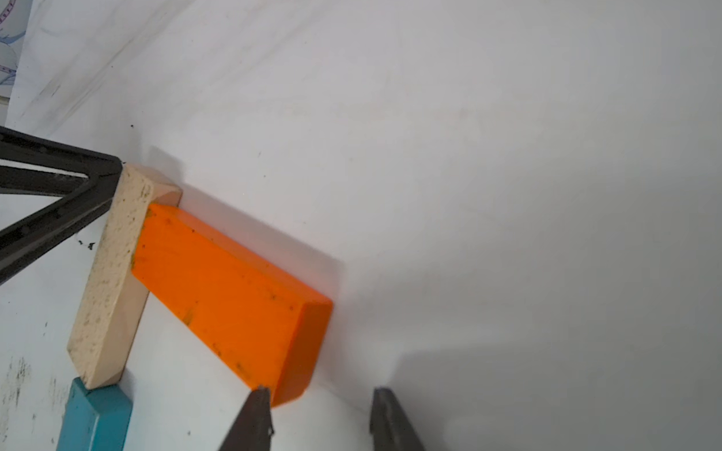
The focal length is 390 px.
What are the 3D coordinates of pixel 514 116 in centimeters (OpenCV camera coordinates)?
(3.4, -2.3, 9.0)

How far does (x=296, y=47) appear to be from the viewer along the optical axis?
128 mm

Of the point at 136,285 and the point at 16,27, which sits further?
the point at 16,27

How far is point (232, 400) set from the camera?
0.422 feet

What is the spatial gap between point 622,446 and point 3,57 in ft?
1.750

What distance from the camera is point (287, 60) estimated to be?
0.129 meters

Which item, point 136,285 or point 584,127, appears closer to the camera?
point 584,127

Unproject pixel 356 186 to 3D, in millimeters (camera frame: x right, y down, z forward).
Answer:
(-2, -11, 109)

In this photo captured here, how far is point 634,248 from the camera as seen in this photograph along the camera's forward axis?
7.8 centimetres

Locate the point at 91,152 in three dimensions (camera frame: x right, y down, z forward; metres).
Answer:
(-0.118, -0.030, 0.154)

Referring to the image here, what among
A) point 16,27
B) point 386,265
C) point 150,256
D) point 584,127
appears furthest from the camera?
point 16,27

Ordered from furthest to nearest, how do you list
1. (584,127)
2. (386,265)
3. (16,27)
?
(16,27), (386,265), (584,127)

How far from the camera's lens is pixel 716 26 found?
0.242 feet

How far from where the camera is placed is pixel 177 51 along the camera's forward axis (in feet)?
0.553

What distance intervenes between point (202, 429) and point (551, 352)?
0.115 meters

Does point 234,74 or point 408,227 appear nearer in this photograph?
point 408,227

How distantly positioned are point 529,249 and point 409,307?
0.030m

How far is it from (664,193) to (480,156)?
3.3cm

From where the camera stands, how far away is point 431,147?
0.099m

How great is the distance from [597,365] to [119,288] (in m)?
0.156

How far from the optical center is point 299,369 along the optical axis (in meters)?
0.104

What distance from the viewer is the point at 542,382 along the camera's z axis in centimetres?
8.4

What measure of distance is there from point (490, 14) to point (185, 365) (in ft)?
0.477
